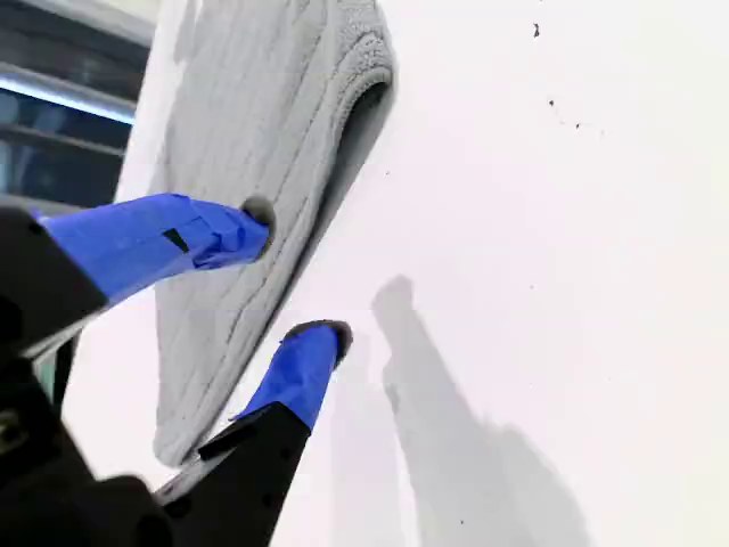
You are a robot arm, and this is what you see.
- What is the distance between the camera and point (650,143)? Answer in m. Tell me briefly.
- Approximately 0.10 m.
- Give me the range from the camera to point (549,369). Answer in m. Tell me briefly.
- The depth is 0.11 m.
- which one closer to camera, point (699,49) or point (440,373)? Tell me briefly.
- Point (699,49) sits closer.
